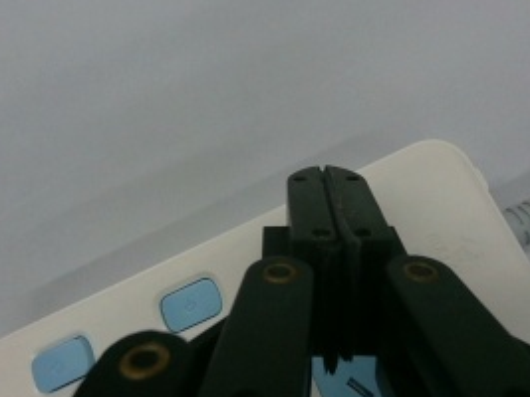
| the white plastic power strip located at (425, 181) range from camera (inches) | 4.9 |
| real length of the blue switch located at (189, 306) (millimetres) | 18 |
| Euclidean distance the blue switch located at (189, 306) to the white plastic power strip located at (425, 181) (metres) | 0.078 |
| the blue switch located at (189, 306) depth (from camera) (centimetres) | 12.6 |
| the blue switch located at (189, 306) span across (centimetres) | 1.1 |
